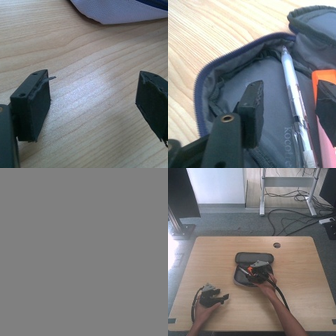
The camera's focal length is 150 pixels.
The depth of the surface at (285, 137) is 12.8 cm.
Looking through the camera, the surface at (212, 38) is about 23.9 cm away.
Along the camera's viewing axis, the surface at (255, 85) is 9.4 cm out.
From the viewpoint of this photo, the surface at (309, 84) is 15.2 cm away.
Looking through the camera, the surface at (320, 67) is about 15.4 cm away.
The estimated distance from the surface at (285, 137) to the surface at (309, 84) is 6.0 cm.
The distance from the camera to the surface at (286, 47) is 17.7 cm.
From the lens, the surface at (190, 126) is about 16.5 cm away.
